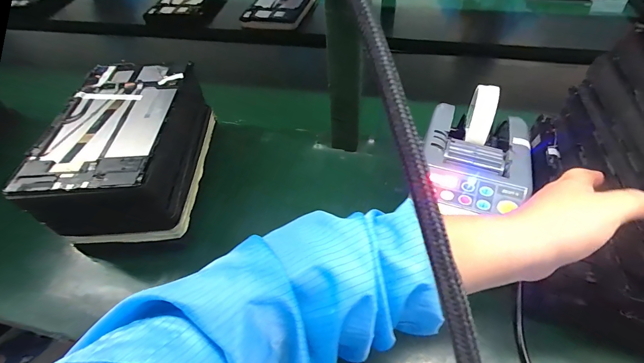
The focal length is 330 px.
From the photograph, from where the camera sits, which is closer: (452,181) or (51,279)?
(452,181)

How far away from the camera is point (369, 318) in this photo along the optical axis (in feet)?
0.747

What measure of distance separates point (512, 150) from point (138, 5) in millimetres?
1760

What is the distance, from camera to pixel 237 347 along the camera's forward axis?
7.52 inches

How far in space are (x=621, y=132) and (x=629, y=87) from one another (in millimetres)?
46

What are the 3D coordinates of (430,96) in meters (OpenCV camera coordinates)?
(0.478, -0.376, 1.431)

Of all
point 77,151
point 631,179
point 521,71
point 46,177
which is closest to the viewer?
point 631,179

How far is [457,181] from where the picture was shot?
1.045 feet

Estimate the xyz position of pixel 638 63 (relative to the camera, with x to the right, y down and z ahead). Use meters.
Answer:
(0.308, -0.114, 0.313)

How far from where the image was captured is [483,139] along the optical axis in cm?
35.9

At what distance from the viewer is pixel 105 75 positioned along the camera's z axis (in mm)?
446

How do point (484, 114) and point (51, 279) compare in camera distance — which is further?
point (51, 279)

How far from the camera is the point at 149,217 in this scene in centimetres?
38.1

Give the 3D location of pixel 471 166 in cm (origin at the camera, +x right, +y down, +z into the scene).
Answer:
(15.8, -1.6, 34.2)

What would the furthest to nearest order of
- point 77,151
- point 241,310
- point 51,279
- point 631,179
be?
point 51,279 > point 77,151 > point 631,179 > point 241,310

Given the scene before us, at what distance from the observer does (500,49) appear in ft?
2.735

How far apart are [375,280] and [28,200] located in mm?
365

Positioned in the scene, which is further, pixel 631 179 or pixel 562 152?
pixel 562 152

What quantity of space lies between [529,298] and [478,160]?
0.540 ft

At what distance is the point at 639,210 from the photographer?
21.6cm

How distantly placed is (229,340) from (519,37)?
1.453 metres

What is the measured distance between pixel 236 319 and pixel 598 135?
0.391 metres

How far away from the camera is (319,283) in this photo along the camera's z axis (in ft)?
0.733
